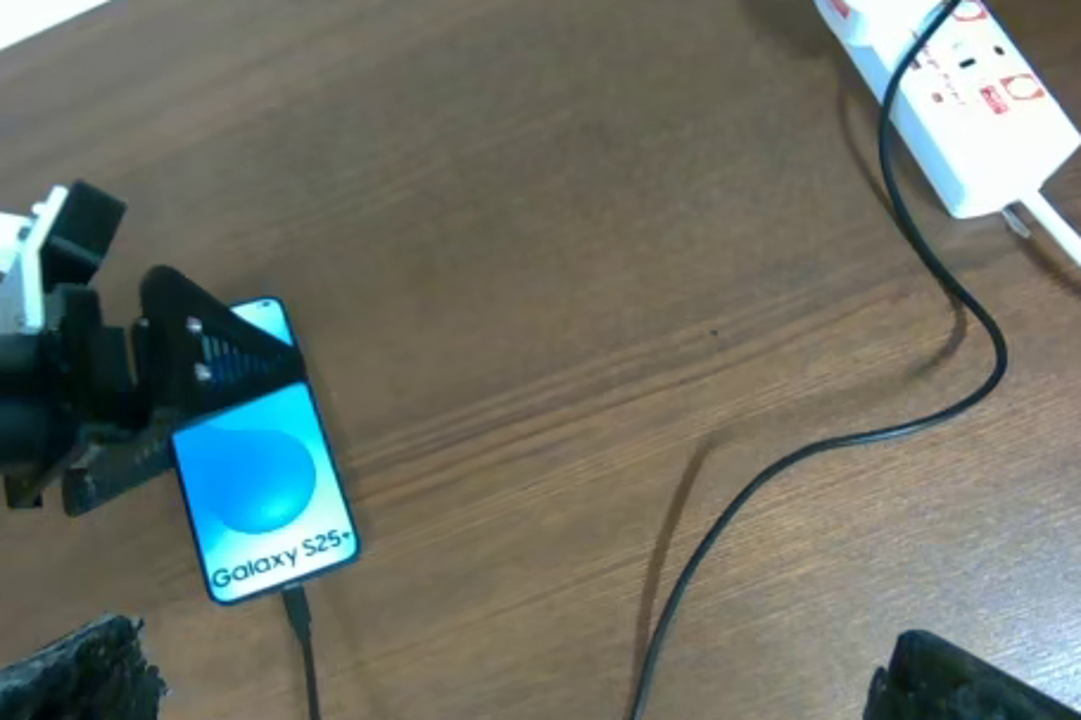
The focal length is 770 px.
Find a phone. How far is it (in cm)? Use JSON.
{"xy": [272, 521], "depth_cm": 39.8}
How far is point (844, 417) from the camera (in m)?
0.378
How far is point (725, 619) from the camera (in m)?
0.359
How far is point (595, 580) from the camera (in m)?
0.373
